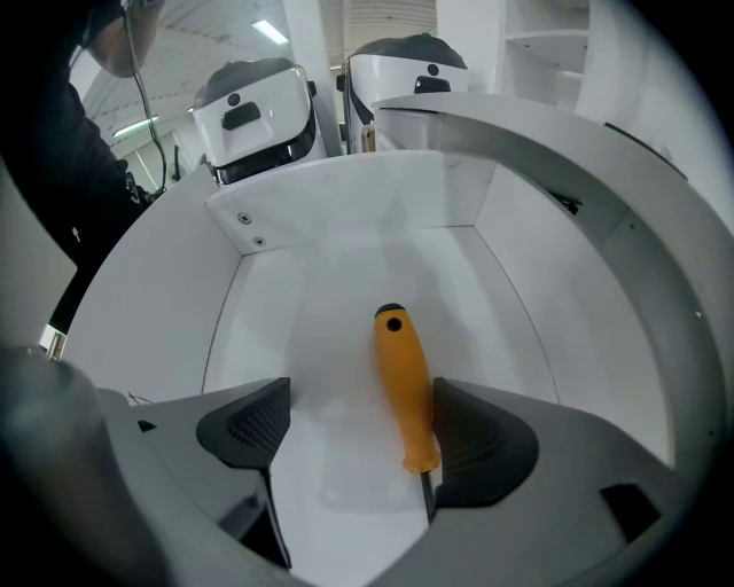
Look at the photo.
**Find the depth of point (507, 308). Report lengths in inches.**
4.9

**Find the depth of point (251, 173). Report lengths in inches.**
23.5

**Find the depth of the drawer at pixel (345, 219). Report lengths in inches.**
6.5

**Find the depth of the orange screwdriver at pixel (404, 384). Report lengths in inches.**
3.5

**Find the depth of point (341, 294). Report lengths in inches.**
5.8

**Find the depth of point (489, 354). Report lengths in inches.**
4.3

